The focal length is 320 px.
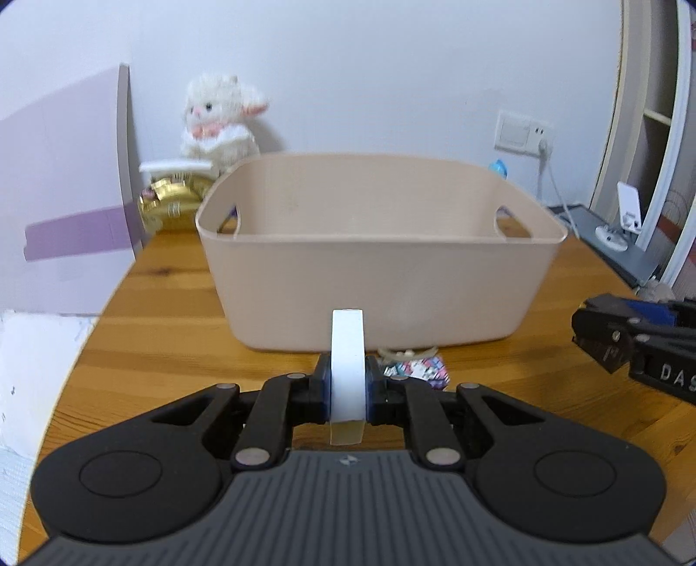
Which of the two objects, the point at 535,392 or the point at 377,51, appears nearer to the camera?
the point at 535,392

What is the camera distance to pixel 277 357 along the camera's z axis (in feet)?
0.87

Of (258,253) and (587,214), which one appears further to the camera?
(587,214)

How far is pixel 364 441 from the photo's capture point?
20.7cm

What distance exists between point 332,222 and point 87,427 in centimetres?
35.0

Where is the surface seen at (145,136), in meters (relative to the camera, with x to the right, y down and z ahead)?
(-0.426, -0.306, 0.534)

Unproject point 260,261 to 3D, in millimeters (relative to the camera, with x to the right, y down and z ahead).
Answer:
(-55, -13, 197)

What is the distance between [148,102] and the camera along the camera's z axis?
0.49m

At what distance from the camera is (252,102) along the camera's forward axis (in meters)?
0.47

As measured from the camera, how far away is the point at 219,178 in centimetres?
43.8

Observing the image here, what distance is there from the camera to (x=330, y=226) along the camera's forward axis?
0.40 metres

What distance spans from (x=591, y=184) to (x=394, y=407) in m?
0.99

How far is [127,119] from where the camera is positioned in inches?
19.66

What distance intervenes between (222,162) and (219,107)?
96mm

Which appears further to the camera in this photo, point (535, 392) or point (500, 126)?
point (500, 126)

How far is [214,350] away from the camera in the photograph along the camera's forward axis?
266 millimetres

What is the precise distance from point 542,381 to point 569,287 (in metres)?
0.19

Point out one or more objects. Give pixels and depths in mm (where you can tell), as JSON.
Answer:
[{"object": "beige plastic bin", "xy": [379, 261], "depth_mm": 202}, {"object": "wooden table", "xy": [152, 348], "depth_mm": 260}, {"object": "white plush lamb", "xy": [222, 117], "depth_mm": 454}, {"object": "small patterned packet", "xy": [417, 370]}]
